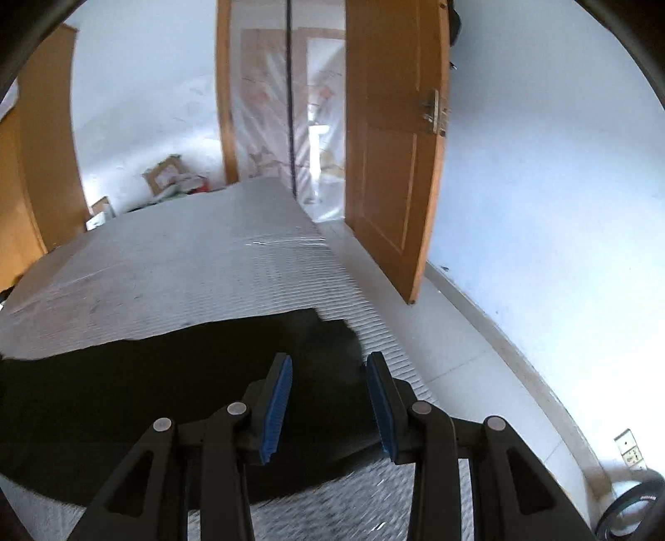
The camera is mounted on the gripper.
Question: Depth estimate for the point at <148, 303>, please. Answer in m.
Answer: 0.221

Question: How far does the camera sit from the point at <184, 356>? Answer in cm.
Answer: 16.8

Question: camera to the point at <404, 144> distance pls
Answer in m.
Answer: 0.961

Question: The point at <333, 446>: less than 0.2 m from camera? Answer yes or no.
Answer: Yes

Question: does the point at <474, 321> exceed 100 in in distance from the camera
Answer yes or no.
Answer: No

